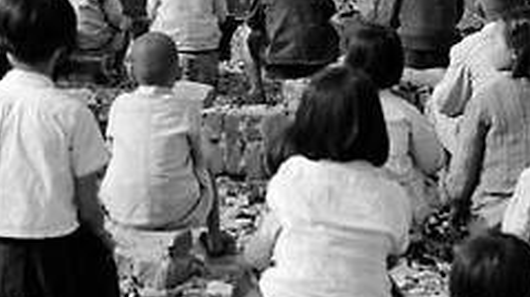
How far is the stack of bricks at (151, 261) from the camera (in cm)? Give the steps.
Endpoints: (114, 261), (203, 261)
Real size ≈ 34.9 cm
Apparent size = 203 - 114 = 89 px
Focal length ≈ 1520 px
Depth = focal length * real size / apparent size = 1520 * 34.9 / 89 = 596.0 cm
